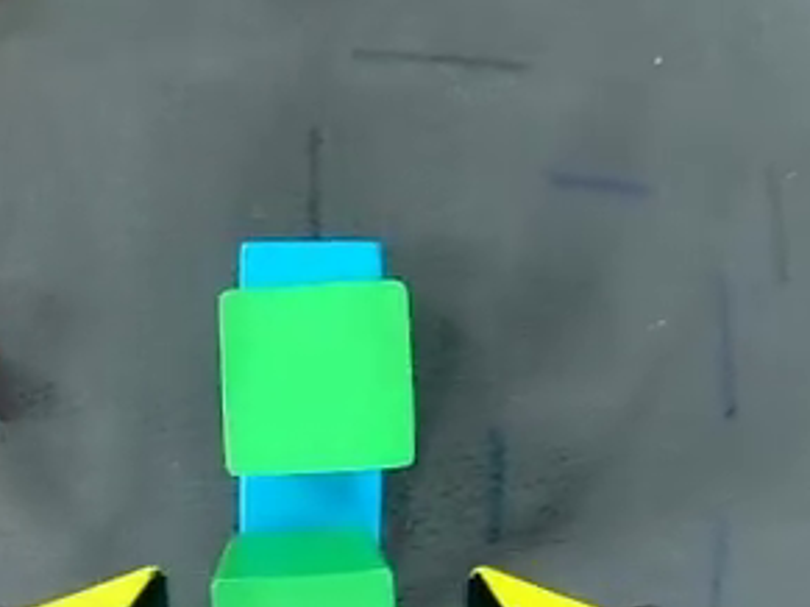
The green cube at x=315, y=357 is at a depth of 9.0 centimetres.
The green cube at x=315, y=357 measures 2.9 centimetres across.
